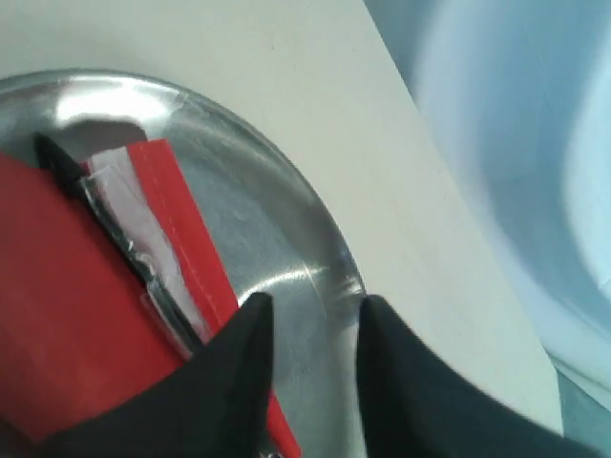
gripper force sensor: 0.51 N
**Need to know how much deeper point column 524, row 42 is than point column 236, row 425. (Unit: cm)**
My estimate is 79.2 centimeters.

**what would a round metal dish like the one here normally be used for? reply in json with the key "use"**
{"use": "holding or serving things, such as food"}

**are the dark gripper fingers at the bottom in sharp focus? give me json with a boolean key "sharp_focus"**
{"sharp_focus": false}

**If I'm looking through this camera, how far away is the point at column 67, row 277 in cm?**
It's about 14.6 centimeters away.

**How far back from the lens is the point at column 286, row 224 in cm?**
The depth is 26.2 centimeters.

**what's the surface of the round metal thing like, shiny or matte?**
shiny, with bright reflections

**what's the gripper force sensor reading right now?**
0.51 N

**What's the length of the vector from point column 236, row 425 to the point at column 67, row 277 in cm?**
It comes to 10.7 centimeters.

